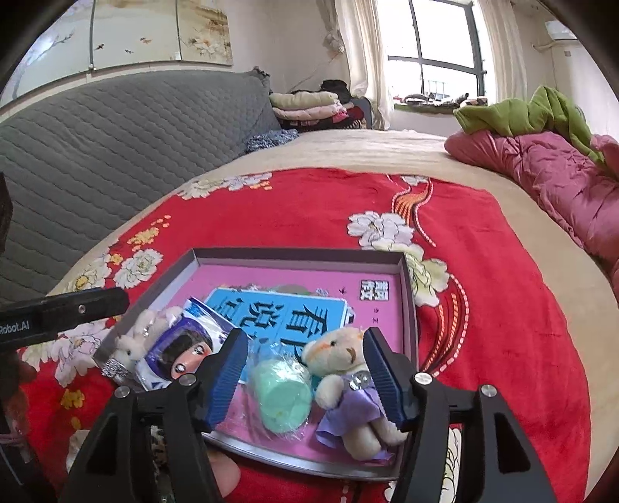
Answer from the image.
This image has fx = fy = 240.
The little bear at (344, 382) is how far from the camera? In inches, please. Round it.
5 in
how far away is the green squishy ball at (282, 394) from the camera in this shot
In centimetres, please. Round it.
13 cm
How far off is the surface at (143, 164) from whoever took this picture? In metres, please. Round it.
0.62 m
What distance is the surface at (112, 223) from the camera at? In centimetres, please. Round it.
53 cm
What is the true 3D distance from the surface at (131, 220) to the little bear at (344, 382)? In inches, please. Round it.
29 in
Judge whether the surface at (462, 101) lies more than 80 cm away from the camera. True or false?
true
